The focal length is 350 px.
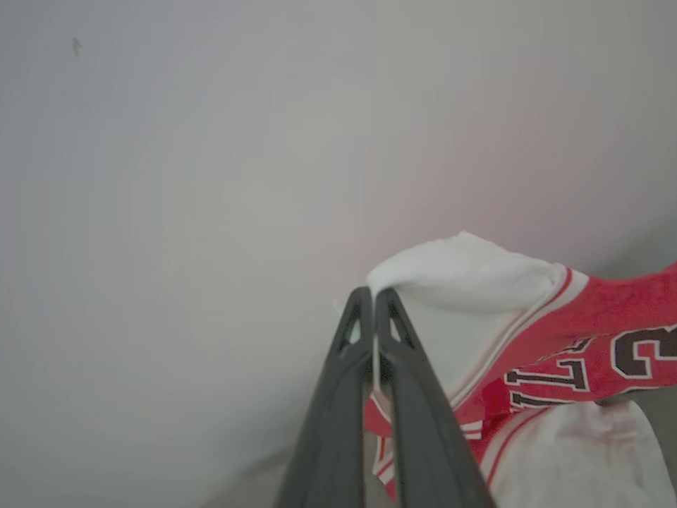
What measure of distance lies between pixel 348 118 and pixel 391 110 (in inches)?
1.34

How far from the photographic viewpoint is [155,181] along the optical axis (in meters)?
0.289

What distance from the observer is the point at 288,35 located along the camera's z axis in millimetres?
240

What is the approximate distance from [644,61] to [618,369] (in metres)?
0.250

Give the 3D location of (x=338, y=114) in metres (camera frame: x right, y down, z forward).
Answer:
(0.000, -0.110, 0.270)

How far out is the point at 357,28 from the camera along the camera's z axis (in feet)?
0.772

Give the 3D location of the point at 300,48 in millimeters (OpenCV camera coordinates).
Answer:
(-27, -147, 244)

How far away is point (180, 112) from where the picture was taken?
26.4 centimetres

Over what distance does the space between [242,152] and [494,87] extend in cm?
20.5

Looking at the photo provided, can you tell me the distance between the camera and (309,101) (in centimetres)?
26.5

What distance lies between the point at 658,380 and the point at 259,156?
0.361 meters

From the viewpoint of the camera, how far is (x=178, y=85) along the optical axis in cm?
25.5

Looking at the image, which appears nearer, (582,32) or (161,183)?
(582,32)

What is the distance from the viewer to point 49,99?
0.829 ft

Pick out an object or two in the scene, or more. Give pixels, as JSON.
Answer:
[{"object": "plain pale wall", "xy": [137, 177]}]

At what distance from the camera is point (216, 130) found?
0.274 m
